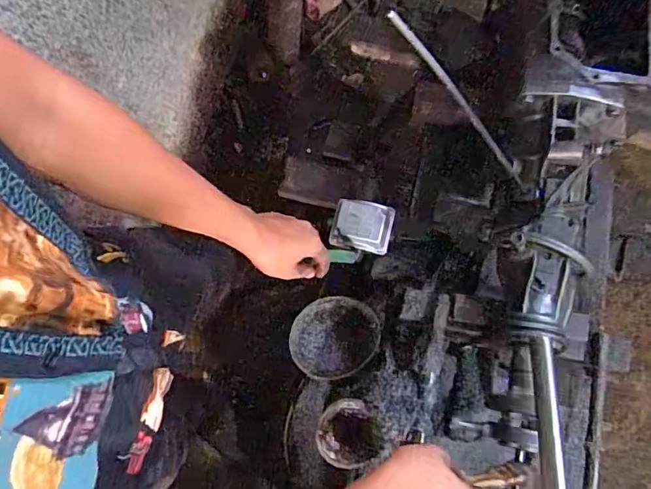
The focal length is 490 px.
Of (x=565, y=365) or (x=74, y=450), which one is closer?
(x=74, y=450)

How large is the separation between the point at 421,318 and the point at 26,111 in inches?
18.99

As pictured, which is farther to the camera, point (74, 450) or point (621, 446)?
point (621, 446)

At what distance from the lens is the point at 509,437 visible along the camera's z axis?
53.8 cm

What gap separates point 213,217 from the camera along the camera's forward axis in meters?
0.480

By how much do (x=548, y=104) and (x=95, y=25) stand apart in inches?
29.47

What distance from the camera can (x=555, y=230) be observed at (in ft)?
1.901

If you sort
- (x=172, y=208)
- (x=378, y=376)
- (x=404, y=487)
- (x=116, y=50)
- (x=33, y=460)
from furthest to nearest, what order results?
(x=116, y=50) > (x=378, y=376) > (x=172, y=208) > (x=404, y=487) > (x=33, y=460)

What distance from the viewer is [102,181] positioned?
1.267 feet

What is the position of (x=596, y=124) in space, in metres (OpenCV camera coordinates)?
(0.349, -0.155, 0.632)

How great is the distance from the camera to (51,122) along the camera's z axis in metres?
0.350

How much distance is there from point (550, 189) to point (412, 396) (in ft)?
0.984

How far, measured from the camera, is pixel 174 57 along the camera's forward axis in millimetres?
1182

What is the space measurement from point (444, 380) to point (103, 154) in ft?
1.481

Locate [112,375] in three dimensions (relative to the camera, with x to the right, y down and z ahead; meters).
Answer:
(-0.160, 0.099, 0.369)

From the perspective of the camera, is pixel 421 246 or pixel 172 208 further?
pixel 421 246

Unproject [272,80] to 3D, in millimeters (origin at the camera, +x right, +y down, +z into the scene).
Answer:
(-159, -494, 1480)

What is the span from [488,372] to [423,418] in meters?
0.095

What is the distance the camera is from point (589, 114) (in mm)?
617

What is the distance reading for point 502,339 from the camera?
57.7 centimetres

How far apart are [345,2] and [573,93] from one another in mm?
1162

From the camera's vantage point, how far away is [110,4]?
0.883 meters

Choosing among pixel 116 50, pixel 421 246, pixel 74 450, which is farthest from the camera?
pixel 116 50
